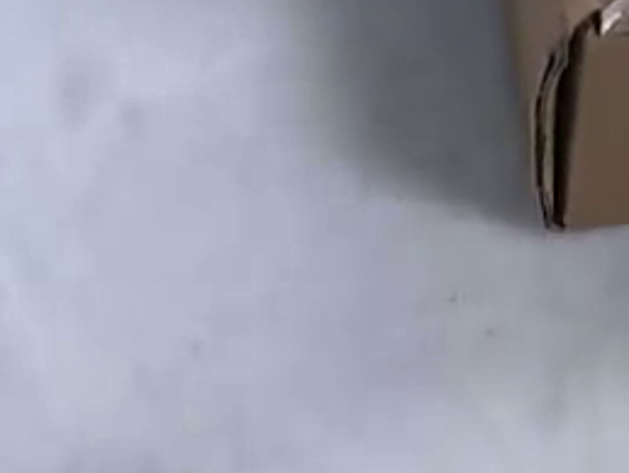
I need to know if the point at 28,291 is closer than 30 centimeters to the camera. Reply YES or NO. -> YES.
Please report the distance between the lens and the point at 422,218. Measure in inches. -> 7.2 inches.
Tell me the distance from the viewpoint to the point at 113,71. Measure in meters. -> 0.210 meters.
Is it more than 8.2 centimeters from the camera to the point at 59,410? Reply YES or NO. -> YES.
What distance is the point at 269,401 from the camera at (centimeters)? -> 17.3 centimeters.
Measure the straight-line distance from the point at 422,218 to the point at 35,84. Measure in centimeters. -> 8.1 centimeters.
